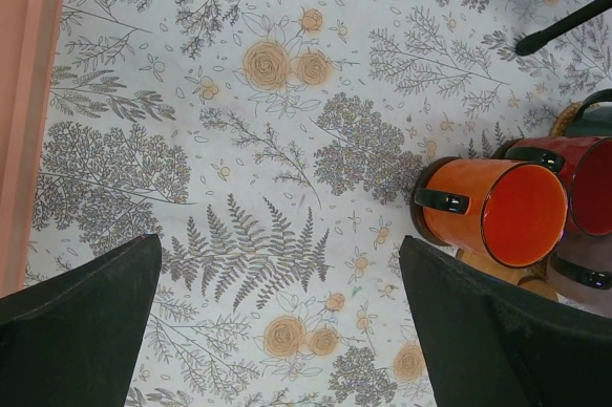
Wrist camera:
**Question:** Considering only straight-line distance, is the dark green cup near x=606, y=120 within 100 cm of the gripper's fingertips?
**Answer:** yep

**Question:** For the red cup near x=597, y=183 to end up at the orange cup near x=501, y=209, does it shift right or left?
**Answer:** left

